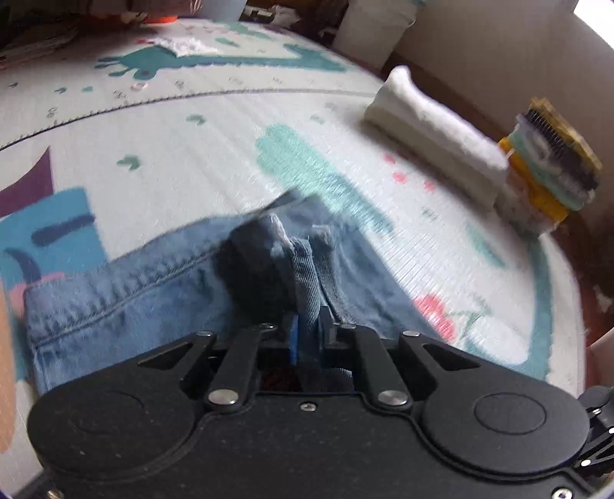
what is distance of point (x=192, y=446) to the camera 4.4 centimeters
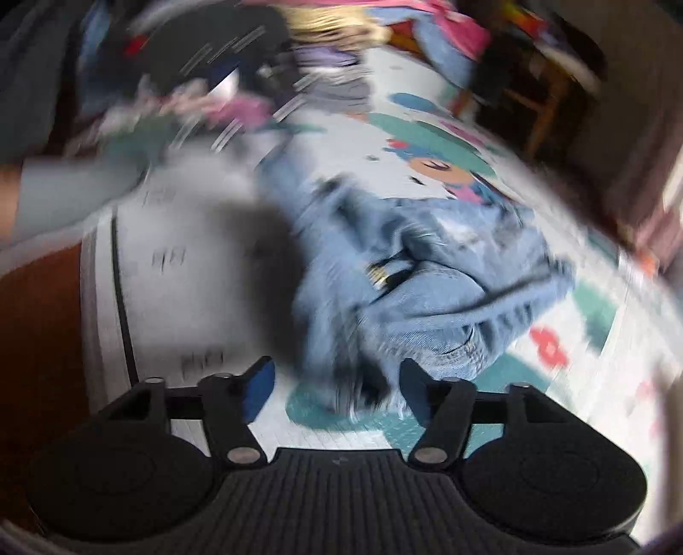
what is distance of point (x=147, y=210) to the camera 26.2 centimeters
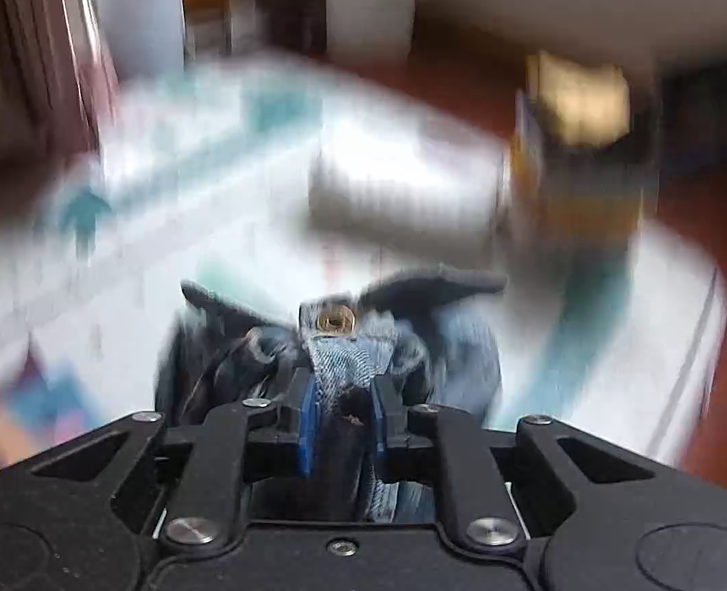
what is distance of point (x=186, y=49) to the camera 139.4 centimeters
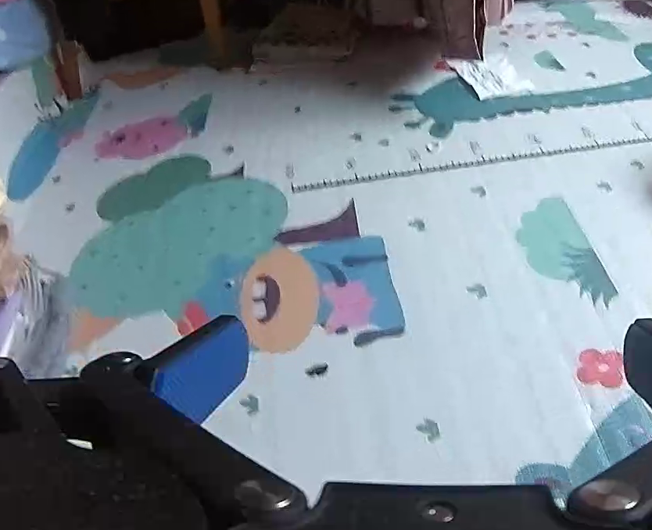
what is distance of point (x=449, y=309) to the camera 67.1 centimeters
